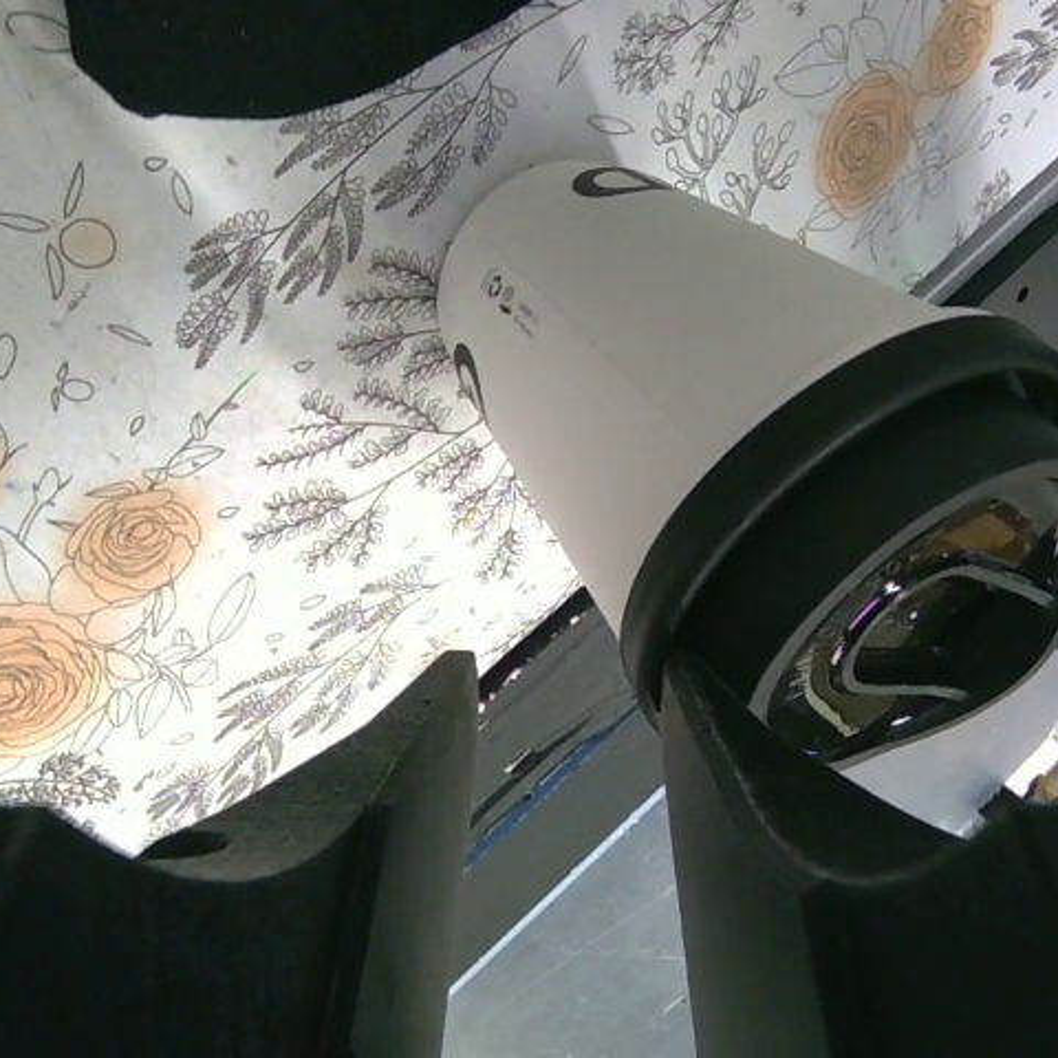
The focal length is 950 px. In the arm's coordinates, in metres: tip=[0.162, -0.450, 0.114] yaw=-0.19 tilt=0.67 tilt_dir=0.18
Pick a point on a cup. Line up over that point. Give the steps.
Cup: pixel (684, 375)
Where the gripper would land: (313, 408)
Gap right in the image ≈ 0.024 m
Gap up in the image ≈ 0.040 m
Image right, in the arm's axes = (cos(yaw), sin(yaw)) = (cos(-0.19), sin(-0.19)) = (0.982, -0.189)
Image up, in the arm's axes = (-sin(yaw), cos(yaw)) = (0.189, 0.982)
Move = gap right * image right + gap up * image up = 0.024 * (0.982, -0.189) + 0.040 * (0.189, 0.982) = (0.031, 0.035) m
New position = tip + move = (0.162, -0.450) + (0.031, 0.035) = (0.193, -0.415) m
Length of the move = sqrt(0.031^2 + 0.035^2) = 0.047 m
Lined up before the move (within 0.02 m)? 0.047 >= 0.02, so no
